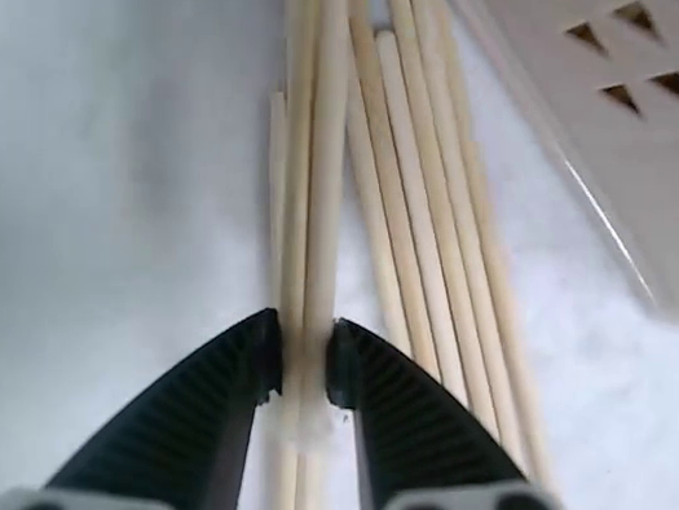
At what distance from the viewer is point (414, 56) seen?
0.490 feet

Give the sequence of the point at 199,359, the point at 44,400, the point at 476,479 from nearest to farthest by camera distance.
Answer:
the point at 476,479
the point at 199,359
the point at 44,400

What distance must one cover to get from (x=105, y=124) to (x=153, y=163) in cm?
1.4

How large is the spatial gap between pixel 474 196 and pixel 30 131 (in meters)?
0.112

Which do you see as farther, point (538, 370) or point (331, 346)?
point (538, 370)

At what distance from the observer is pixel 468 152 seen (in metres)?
0.156

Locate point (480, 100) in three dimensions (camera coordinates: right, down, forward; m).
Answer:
(0.038, -0.041, 0.156)

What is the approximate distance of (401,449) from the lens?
0.302 feet

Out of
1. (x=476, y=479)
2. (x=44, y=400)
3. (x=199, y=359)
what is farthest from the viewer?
(x=44, y=400)

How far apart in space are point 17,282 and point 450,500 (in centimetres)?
11.4

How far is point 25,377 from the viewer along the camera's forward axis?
0.143 metres

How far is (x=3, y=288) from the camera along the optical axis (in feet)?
0.457

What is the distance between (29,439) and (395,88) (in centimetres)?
12.7

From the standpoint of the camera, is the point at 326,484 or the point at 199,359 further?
the point at 326,484

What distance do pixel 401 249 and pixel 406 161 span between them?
0.023 meters

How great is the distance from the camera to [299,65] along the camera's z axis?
0.138 meters

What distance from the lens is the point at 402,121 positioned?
15.1cm

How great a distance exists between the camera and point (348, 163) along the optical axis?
0.151 metres

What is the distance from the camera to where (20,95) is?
135 millimetres

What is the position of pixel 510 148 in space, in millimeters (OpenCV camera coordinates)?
(46, -29, 159)

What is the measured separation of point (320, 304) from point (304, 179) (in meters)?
0.029

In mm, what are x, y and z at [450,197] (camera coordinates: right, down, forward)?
(30, -16, 157)

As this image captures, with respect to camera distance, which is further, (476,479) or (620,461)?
(620,461)
